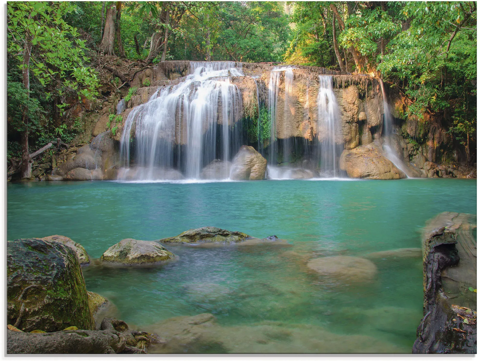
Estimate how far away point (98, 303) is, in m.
3.045
